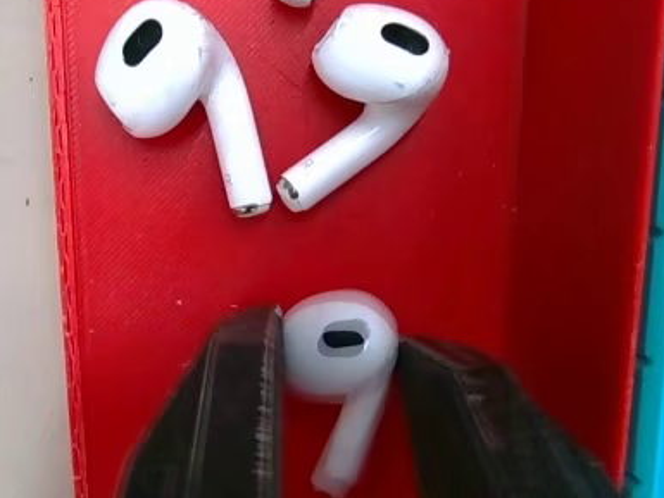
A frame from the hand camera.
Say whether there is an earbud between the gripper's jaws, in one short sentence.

Yes, there is an earbud between the jaws.

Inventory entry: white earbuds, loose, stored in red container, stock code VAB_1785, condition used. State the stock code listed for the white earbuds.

VAB_1785

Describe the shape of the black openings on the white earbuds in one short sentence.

They are elongated ovals.

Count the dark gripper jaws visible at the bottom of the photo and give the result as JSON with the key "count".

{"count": 2}

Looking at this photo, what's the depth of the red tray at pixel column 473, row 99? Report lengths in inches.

The estimated depth of the red tray at pixel column 473, row 99 from the camera is 4.6in.

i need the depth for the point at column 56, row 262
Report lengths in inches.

In this image, the depth of the point at column 56, row 262 is roughly 4.2in.

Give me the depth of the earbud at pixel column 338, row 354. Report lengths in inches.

Along the camera's viewing axis, the earbud at pixel column 338, row 354 is 3.8in out.

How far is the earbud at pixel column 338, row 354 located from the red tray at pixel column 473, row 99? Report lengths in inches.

The distance from the earbud at pixel column 338, row 354 to the red tray at pixel column 473, row 99 is 2.0in.

